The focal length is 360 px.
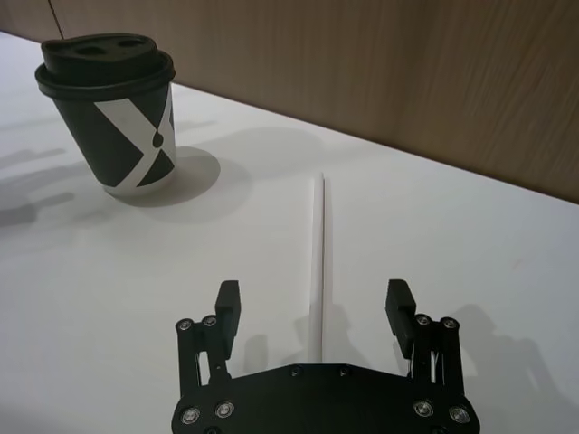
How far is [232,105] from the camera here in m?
0.424

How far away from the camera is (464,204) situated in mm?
295

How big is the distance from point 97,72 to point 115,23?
1.076 feet

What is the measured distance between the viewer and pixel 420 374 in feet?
0.429

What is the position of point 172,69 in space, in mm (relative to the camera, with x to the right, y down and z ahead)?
(-84, -104, 249)

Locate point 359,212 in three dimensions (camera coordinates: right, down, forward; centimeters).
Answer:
(5.4, -0.4, 28.4)

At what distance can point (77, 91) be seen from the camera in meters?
0.217

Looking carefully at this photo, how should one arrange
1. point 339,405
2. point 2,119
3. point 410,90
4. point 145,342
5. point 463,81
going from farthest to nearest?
point 2,119, point 410,90, point 463,81, point 145,342, point 339,405

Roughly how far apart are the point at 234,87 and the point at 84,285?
29.1 centimetres

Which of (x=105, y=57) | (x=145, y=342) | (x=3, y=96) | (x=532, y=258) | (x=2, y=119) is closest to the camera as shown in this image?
(x=145, y=342)

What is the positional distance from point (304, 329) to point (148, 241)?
0.127 metres

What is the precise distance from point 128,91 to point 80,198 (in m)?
0.111

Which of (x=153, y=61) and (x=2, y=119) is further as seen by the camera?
(x=2, y=119)

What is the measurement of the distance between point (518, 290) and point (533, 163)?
128 mm

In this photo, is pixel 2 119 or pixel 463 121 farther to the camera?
pixel 2 119

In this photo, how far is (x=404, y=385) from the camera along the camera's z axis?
0.108m

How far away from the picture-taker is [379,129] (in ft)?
1.173

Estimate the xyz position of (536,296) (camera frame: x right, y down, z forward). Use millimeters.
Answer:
(161, 52, 230)

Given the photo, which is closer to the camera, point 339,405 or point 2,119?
point 339,405

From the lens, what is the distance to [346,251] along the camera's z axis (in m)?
0.252

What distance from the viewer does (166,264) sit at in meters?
0.237

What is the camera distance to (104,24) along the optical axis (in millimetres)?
486

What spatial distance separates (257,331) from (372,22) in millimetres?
269
